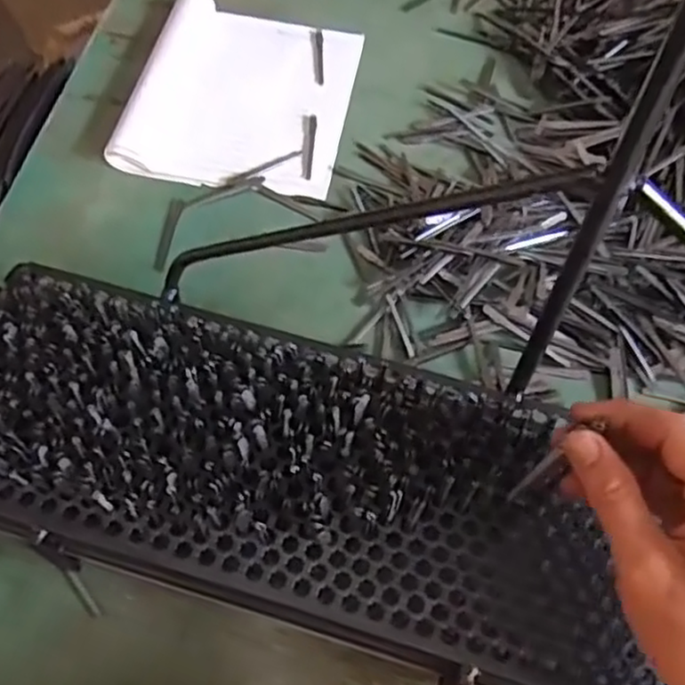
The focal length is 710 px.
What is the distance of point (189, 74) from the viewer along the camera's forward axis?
0.578m

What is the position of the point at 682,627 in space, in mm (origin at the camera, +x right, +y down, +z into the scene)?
(123, 103, 256)

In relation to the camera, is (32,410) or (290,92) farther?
(290,92)

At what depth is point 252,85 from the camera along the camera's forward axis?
58.9 centimetres

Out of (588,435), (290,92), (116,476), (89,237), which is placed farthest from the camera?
(290,92)

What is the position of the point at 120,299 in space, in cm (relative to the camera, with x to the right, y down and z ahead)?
(-12.8, -2.5, 40.8)

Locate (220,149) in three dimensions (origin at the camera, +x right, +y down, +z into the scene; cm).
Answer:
(-9.5, -15.0, 55.1)

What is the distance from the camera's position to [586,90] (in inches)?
23.06

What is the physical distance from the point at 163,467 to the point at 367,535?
10.5cm

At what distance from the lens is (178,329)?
0.389 m

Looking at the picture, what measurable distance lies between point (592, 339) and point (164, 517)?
30.0cm

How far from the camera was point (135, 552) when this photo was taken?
0.325m

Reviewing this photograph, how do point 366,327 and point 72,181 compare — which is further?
point 72,181

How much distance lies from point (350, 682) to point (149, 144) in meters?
0.403

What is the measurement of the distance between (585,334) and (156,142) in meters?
0.348

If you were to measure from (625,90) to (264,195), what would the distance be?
0.306m

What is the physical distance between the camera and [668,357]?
47.1 centimetres

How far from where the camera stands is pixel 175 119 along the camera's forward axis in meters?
0.553

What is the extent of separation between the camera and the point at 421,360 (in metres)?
0.467

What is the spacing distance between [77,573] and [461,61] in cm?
50.8

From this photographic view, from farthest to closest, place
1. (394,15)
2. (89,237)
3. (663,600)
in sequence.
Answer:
1. (394,15)
2. (89,237)
3. (663,600)

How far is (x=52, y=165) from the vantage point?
550 millimetres
